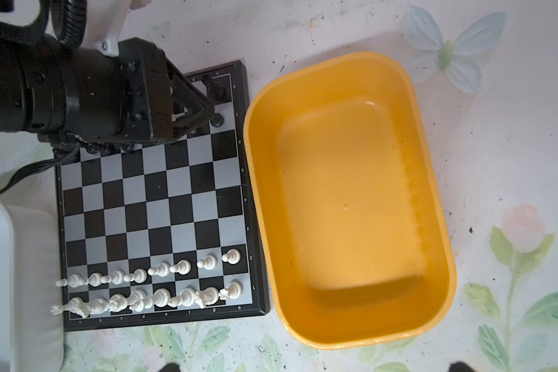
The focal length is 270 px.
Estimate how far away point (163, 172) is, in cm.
33.7
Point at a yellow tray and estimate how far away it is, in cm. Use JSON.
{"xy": [429, 218], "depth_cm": 25.3}
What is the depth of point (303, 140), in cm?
31.9
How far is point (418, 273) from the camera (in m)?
0.291
